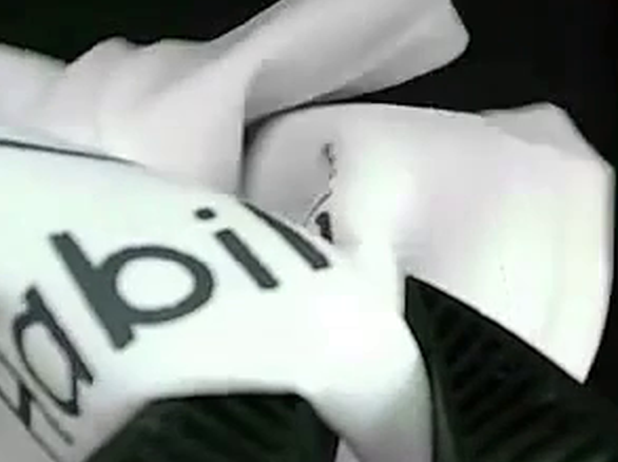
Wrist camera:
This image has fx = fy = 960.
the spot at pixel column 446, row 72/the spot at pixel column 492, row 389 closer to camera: spot at pixel column 492, row 389
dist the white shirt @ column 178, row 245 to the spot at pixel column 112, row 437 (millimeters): 28
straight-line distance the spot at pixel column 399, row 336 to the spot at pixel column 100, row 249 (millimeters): 39
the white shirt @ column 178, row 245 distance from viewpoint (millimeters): 123
